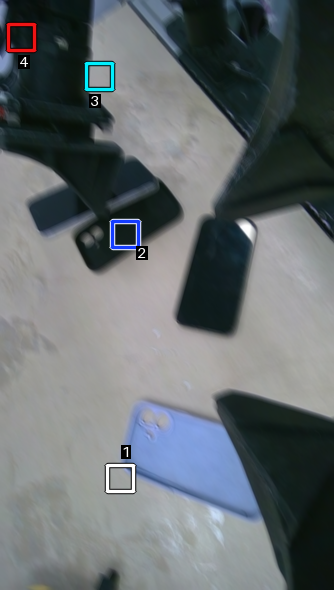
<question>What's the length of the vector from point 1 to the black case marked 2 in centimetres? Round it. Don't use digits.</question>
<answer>Twenty-nine centimetres.</answer>
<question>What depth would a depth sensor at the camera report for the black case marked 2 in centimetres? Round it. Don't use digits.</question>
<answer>Forty-one centimetres.</answer>
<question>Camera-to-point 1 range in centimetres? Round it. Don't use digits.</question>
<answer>Thirty-two centimetres.</answer>
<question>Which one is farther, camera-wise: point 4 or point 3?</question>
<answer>Point 3.</answer>
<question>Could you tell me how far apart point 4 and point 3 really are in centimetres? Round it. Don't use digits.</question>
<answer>Thirty-seven centimetres.</answer>
